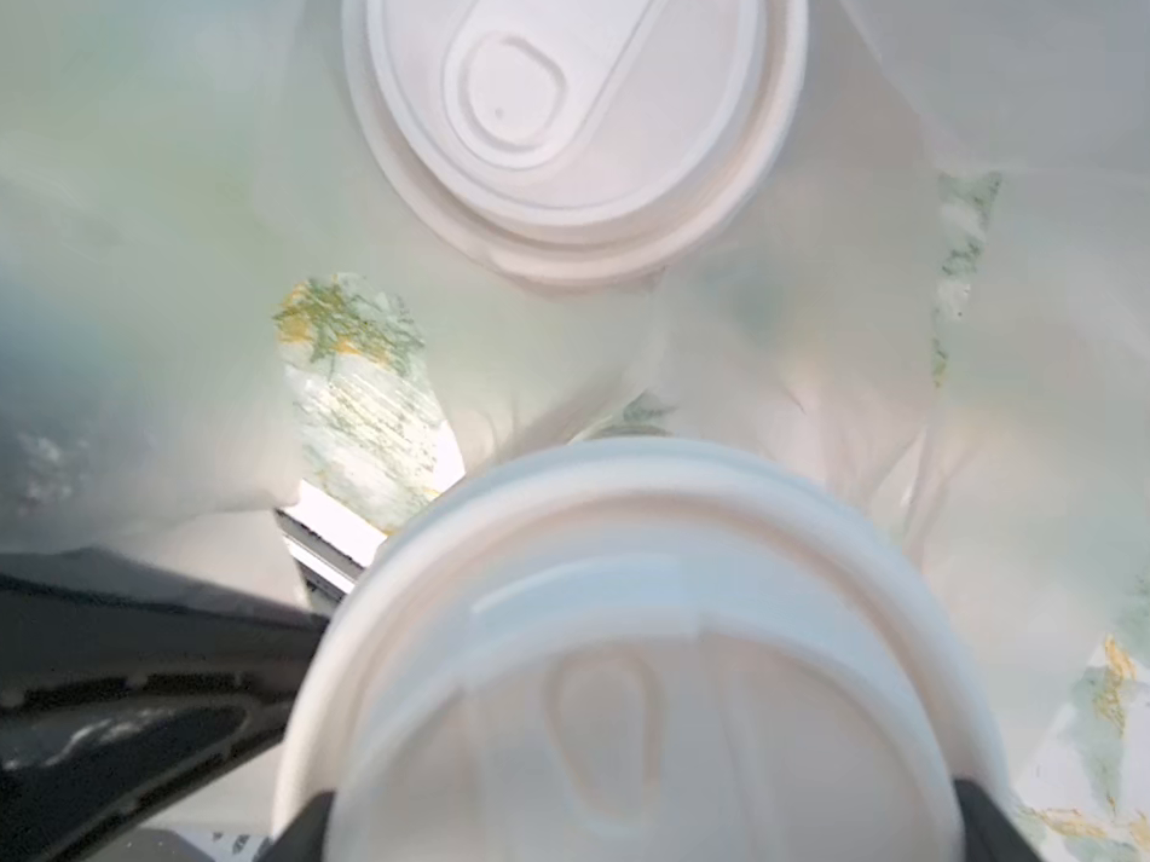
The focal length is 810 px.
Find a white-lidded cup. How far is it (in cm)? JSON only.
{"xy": [640, 719], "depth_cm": 8.2}
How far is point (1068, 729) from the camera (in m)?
0.34
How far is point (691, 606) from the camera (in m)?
0.08
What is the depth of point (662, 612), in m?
0.08
